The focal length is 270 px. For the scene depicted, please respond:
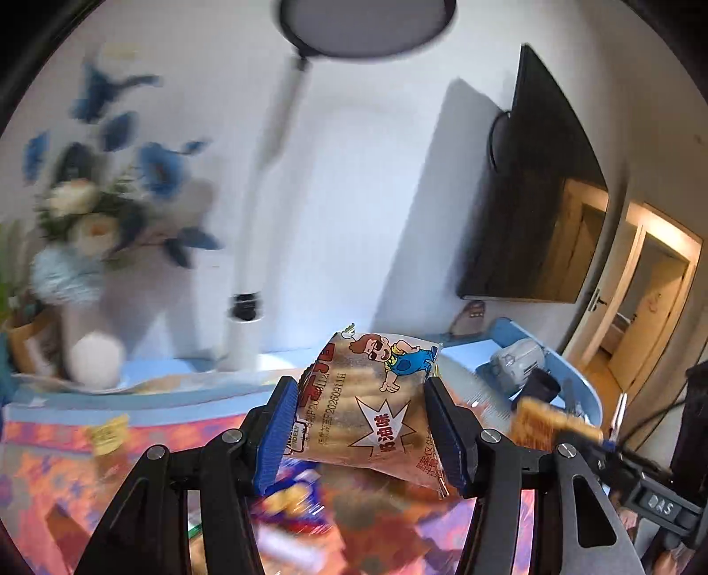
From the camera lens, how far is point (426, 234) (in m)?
0.49

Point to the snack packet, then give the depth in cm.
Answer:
[367, 398], 11.2 cm

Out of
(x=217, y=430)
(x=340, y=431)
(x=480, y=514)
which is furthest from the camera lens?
(x=217, y=430)

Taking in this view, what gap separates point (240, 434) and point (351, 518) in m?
0.25

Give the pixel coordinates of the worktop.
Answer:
(49, 447)

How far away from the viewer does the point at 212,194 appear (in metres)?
0.29

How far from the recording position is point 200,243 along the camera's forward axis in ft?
0.94

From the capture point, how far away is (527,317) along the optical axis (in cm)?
88.1

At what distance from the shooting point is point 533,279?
0.59m

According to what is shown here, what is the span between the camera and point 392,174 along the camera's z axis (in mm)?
394

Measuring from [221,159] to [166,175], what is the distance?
10.4 centimetres

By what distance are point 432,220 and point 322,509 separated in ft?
1.59

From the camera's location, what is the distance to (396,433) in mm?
104

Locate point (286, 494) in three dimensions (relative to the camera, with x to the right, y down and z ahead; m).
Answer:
(-0.065, 0.172, 0.212)

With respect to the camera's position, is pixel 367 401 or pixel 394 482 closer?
pixel 367 401

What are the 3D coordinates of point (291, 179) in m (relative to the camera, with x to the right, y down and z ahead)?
(-0.087, -0.179, 0.329)

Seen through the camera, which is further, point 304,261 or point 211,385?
point 304,261

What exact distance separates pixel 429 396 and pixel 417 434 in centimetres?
1.8

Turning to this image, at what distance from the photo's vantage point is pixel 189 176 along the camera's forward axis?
26.0 cm
